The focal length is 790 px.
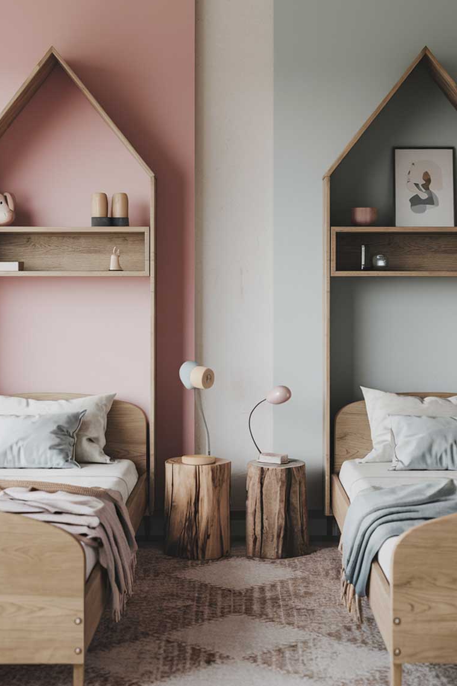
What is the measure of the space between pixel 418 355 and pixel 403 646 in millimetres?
2022

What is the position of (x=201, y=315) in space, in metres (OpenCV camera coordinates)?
(-0.15, -0.15, 4.21)

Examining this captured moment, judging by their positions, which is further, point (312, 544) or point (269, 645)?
point (312, 544)

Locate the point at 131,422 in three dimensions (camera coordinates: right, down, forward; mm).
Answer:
(-495, 407, 4102)

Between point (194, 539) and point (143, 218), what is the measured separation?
163 cm

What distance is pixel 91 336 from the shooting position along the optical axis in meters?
4.18

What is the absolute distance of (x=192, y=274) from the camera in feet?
13.7

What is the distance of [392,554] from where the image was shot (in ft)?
7.92

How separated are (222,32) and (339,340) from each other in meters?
1.74

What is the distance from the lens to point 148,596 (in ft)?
11.0

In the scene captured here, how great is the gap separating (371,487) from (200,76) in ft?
7.54

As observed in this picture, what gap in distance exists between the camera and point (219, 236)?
13.8 ft

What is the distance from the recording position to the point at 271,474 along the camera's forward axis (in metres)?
3.80

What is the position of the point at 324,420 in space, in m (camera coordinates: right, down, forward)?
(0.48, 0.39, 4.02)

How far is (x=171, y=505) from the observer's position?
3855 millimetres

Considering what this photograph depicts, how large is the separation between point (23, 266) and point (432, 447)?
7.27ft

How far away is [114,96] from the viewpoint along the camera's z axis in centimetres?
412

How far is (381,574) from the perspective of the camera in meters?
2.66

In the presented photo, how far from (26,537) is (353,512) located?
127 cm

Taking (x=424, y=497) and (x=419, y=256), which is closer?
(x=424, y=497)

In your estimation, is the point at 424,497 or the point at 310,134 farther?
the point at 310,134
